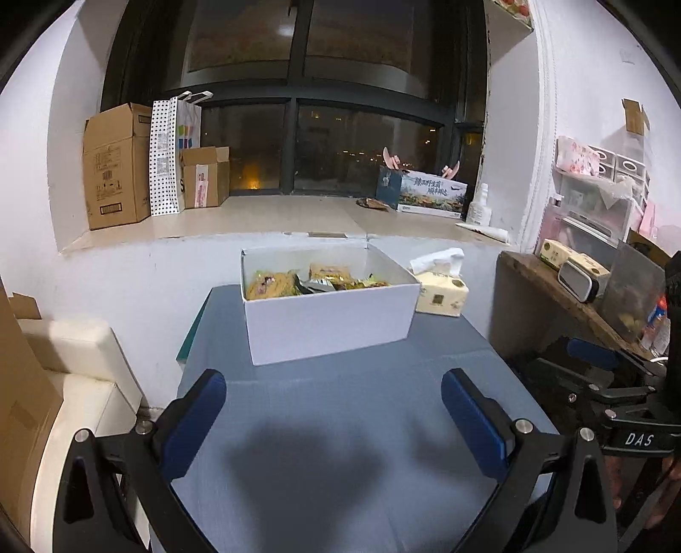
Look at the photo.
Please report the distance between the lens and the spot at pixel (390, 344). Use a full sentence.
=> From the viewpoint of this photo, the spot at pixel (390, 344) is 46.6 centimetres away.
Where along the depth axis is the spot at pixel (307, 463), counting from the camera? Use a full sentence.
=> Along the camera's viewing axis, the spot at pixel (307, 463) is 26.1 centimetres out.
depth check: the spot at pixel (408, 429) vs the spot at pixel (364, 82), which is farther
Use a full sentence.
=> Of the spot at pixel (408, 429) and the spot at pixel (364, 82), the camera is farther from the spot at pixel (364, 82).
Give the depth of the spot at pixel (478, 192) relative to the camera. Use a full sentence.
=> The distance from the camera to the spot at pixel (478, 192) comes out to 84.0 centimetres.
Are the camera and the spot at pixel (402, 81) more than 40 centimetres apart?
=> Yes
